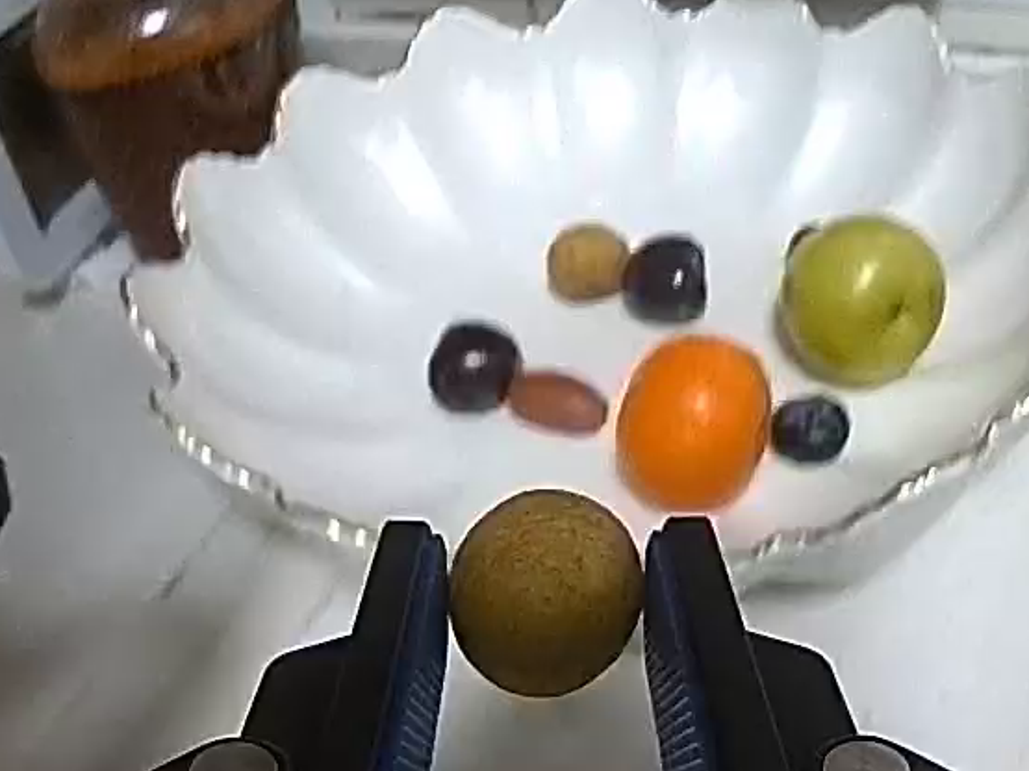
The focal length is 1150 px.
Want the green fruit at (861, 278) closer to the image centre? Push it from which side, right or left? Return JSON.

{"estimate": "right"}

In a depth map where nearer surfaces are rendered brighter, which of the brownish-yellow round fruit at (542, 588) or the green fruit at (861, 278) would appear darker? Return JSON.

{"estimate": "the green fruit"}

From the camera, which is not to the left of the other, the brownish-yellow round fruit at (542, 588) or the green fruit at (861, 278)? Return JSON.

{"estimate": "the green fruit"}

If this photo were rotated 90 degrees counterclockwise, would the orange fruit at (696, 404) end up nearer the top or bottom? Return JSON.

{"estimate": "top"}

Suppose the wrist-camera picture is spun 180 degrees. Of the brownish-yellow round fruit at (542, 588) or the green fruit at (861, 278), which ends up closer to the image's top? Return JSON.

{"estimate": "the brownish-yellow round fruit"}

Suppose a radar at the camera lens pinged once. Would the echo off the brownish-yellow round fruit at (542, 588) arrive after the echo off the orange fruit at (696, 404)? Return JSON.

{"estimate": "no"}

